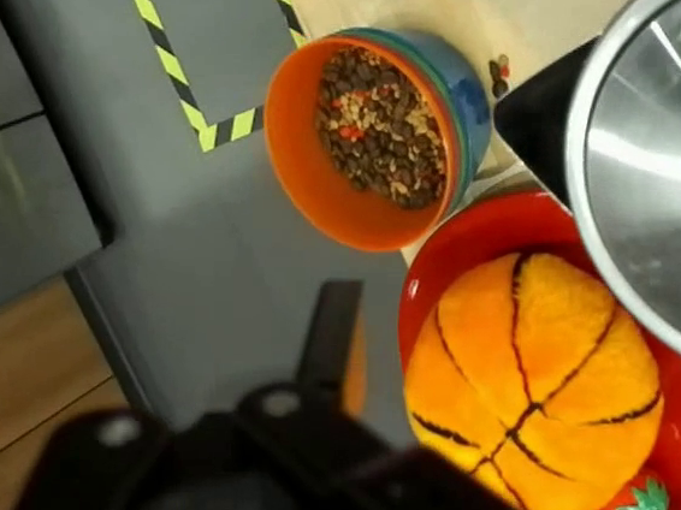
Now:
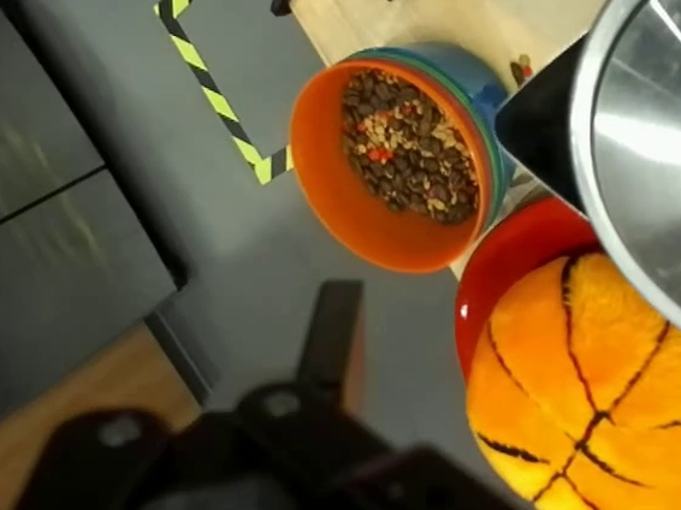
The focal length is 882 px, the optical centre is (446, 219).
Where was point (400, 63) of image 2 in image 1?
[385, 45]
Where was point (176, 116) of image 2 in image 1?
[124, 71]
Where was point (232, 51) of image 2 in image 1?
[191, 13]
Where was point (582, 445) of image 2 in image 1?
[513, 433]
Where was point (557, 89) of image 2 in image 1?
[552, 88]
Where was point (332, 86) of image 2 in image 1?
[314, 59]
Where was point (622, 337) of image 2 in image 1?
[564, 334]
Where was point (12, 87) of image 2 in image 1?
out of view
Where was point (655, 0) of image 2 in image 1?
[657, 21]
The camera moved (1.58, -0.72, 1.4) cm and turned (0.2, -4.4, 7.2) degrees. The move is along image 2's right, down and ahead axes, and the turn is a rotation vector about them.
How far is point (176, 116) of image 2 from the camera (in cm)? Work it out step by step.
Match in image 1: (124, 71)
Lens distortion: small
With the camera's turn undone = (124, 71) rotated by (-0.2, 4.4, -7.2) degrees = (184, 114)
Parallax in x = 184 − 176 = 8 px, too small to triangulate
Estimated depth ≈ 218.2 cm
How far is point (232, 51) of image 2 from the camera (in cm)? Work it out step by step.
Match in image 1: (191, 13)
Lens distortion: small
With the camera's turn undone = (191, 13) rotated by (-0.2, 4.4, -7.2) degrees = (240, 49)
Parallax in x = 240 − 232 = 8 px, too small to triangulate
Estimated depth ≈ 197.9 cm
